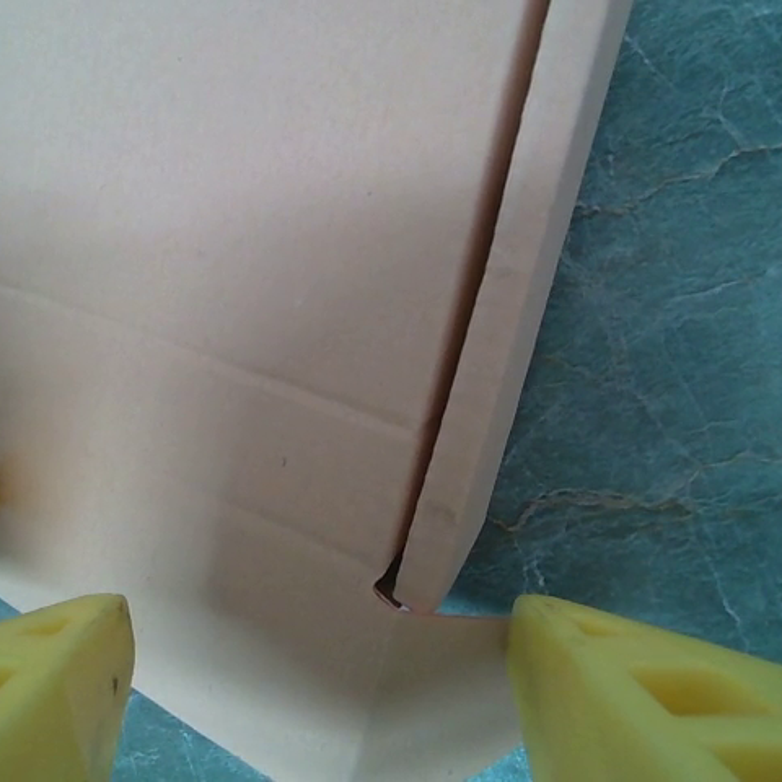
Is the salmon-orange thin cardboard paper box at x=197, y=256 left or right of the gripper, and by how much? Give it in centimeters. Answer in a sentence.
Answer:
The left/right displacement of the salmon-orange thin cardboard paper box at x=197, y=256 relative to the tool tip is 2.0 cm left.
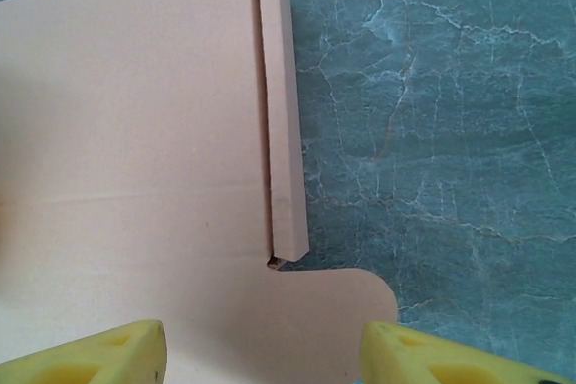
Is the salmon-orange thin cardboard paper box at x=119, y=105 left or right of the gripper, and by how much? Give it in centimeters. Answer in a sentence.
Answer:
The left/right displacement of the salmon-orange thin cardboard paper box at x=119, y=105 relative to the tool tip is 4.7 cm left.
